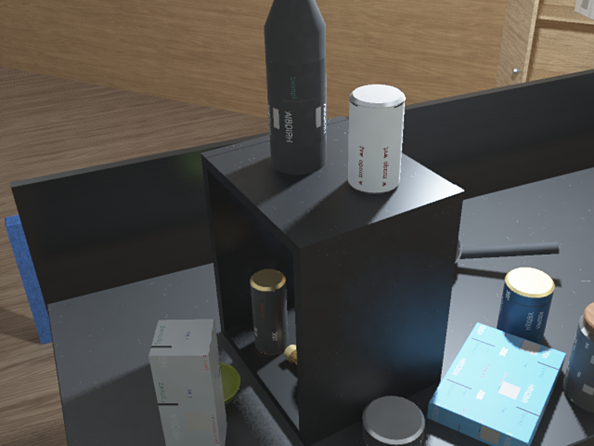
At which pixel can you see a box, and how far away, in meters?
[497, 387], 0.967 meters

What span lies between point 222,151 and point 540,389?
0.566 m

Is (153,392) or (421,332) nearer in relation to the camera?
(421,332)

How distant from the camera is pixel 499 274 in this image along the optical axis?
124.7 cm

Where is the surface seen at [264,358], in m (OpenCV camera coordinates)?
(-0.051, 0.211, 1.054)

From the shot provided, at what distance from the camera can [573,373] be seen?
0.963 meters

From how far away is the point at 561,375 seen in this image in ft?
3.379

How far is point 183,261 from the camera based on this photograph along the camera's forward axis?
139.1 cm

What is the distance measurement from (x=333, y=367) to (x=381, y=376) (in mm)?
100

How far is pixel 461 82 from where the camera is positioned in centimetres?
314.0

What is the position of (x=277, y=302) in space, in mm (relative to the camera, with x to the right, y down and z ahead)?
(-28, 118, 1004)

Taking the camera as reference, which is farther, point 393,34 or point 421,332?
point 393,34

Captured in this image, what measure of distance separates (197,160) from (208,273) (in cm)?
21.7

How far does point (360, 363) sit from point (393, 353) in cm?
5.5

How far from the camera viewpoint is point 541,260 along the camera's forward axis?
1280mm

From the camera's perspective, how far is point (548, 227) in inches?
54.17

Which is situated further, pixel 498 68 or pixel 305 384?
pixel 498 68

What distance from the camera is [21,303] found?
2.440m
